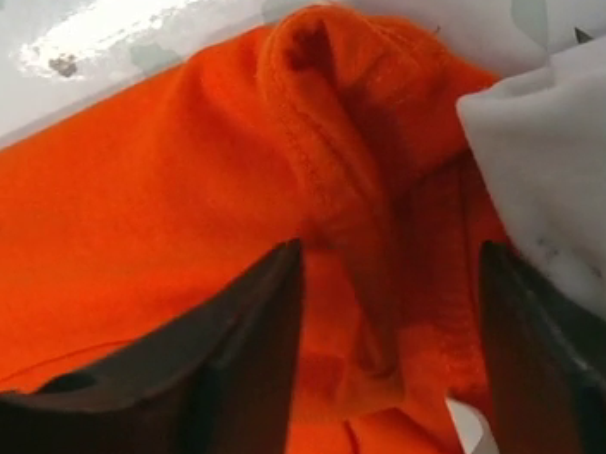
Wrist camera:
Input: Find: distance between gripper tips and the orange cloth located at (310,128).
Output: 35 millimetres
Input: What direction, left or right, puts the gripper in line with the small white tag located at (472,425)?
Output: right
